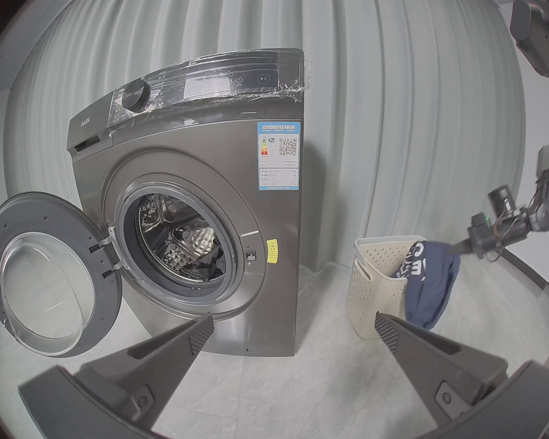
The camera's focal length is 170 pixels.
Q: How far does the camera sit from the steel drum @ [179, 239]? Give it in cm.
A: 70 cm
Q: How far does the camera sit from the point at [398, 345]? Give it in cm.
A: 6 cm
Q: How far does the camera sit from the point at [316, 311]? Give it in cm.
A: 71 cm
